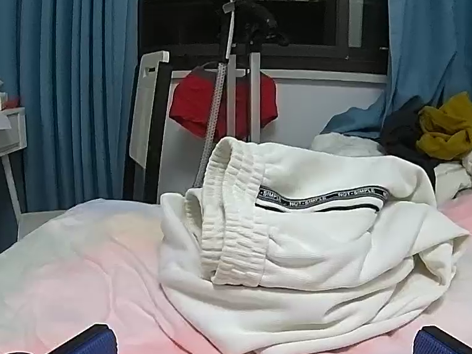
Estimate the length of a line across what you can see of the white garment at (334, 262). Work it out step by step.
True size ~ 34.0 cm
Endpoints: (163, 242), (453, 276)
Apparent size = sqrt((453 - 163)**2 + (276 - 242)**2) = 292 px
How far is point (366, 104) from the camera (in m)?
1.677
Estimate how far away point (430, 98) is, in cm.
151.4
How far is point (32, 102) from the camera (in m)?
1.739
